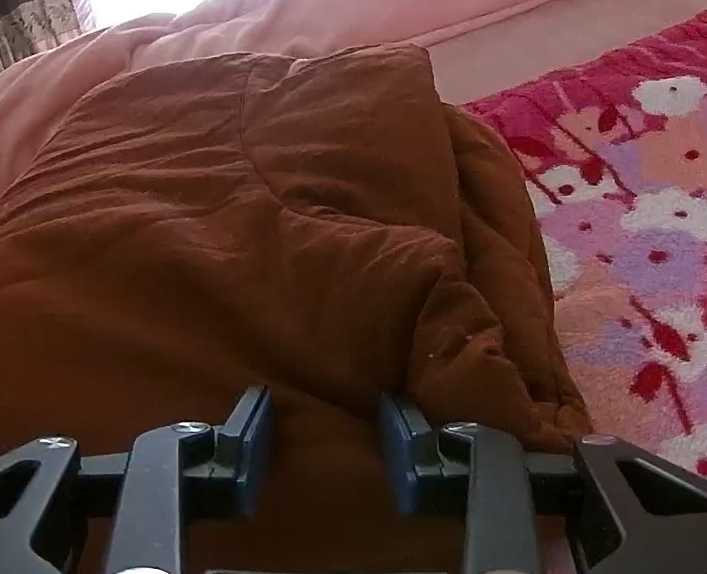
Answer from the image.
(1) What's the camera's distance to point [402, 339]?
Options: 14 cm | 5 cm | 8 cm | 3 cm
Solution: 14 cm
(2) What's the camera's distance to point [229, 440]?
Options: 2 cm | 10 cm | 5 cm | 22 cm
Solution: 10 cm
(3) What's the camera's distance to point [643, 170]?
Options: 58 cm | 30 cm
Solution: 30 cm
(4) What's the camera's distance to point [592, 469]?
Options: 5 cm | 8 cm
Solution: 8 cm
(5) What's the camera's distance to point [633, 44]?
Options: 22 cm | 11 cm | 45 cm | 91 cm
Solution: 45 cm
(6) What's the camera's distance to point [229, 476]?
Options: 9 cm | 5 cm
Solution: 9 cm
(7) Give me the range from the camera to point [366, 349].
Options: 8 cm | 15 cm
Solution: 15 cm
(8) Measure the straight-line distance from point [229, 440] to point [366, 349].
Options: 5 cm | 11 cm | 3 cm
Solution: 5 cm
